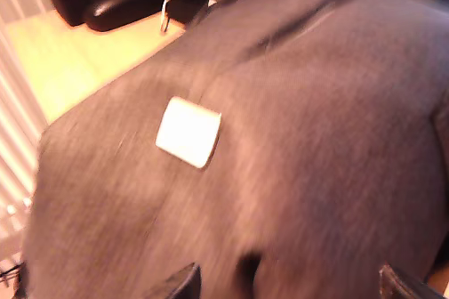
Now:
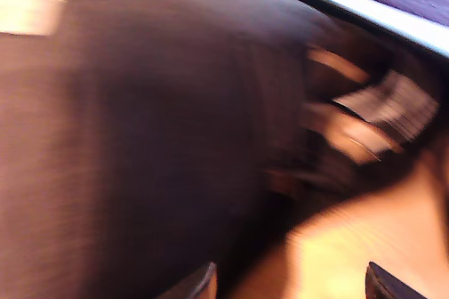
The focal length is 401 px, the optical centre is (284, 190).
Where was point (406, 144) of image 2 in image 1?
out of view
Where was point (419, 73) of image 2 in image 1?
out of view
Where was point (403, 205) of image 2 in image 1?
out of view
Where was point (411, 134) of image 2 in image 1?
out of view
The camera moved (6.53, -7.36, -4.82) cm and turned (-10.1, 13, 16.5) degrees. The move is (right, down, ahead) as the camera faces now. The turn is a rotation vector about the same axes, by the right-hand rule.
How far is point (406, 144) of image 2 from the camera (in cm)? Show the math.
Match in image 1: out of view, so can't triangulate
Depth by eye ≈ 51.4 cm
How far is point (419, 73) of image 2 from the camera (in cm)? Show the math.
Match in image 1: out of view, so can't triangulate
Depth by eye ≈ 54.6 cm
